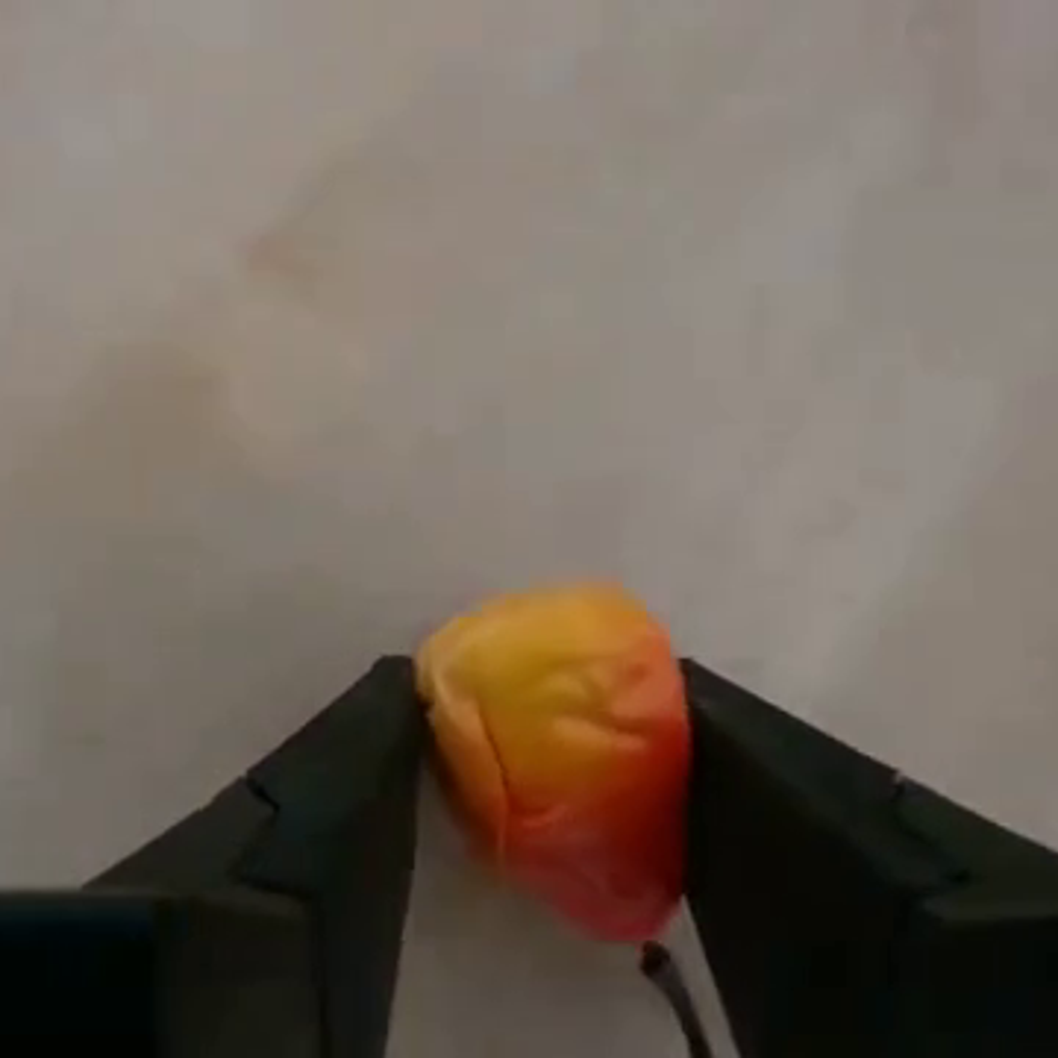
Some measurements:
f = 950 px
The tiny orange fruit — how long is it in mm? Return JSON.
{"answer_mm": 37}
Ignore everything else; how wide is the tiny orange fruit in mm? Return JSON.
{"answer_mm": 24}
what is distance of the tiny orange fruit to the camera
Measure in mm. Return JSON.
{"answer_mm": 88}
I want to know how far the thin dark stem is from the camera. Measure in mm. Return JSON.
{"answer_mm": 106}
